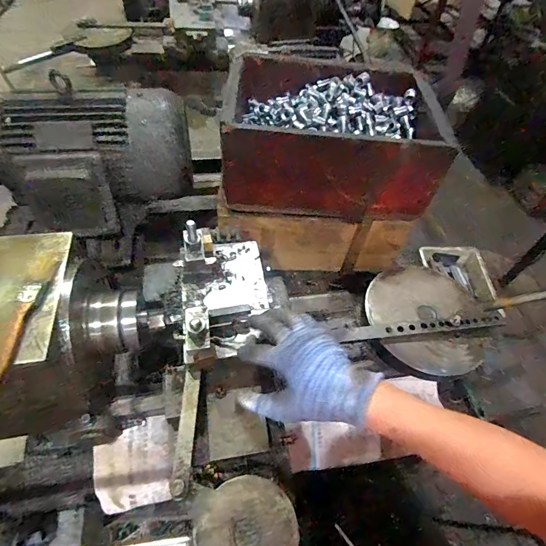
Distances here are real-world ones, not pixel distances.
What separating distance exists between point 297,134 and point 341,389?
1.162ft

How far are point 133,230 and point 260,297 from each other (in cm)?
34.7

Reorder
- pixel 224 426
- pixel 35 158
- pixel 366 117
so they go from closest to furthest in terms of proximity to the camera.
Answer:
pixel 224 426
pixel 35 158
pixel 366 117

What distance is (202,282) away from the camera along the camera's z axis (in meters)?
0.504

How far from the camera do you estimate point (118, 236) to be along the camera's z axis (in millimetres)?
684

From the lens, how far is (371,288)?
58.5 cm

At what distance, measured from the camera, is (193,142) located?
109.6 centimetres

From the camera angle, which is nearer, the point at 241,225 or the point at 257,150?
the point at 257,150

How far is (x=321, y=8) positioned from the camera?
1079mm

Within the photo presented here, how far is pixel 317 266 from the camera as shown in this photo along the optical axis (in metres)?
0.737

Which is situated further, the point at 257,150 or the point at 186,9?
the point at 186,9

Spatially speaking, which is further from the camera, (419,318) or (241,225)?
(241,225)

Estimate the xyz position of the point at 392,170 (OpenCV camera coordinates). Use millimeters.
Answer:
(182, -156, 552)

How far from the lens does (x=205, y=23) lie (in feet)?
3.442

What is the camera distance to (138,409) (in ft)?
1.596

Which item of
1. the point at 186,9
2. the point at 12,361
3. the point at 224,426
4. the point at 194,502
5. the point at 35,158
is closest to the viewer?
the point at 12,361

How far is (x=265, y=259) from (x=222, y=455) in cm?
38.0

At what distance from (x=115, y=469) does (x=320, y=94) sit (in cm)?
67.6

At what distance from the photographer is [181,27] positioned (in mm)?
1045

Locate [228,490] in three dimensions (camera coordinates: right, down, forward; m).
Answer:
(-0.045, 0.223, 0.381)

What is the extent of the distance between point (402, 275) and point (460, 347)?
0.134 m

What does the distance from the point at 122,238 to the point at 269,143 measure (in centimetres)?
34.0

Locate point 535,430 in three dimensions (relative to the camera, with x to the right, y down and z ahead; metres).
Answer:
(0.446, 0.267, 0.621)
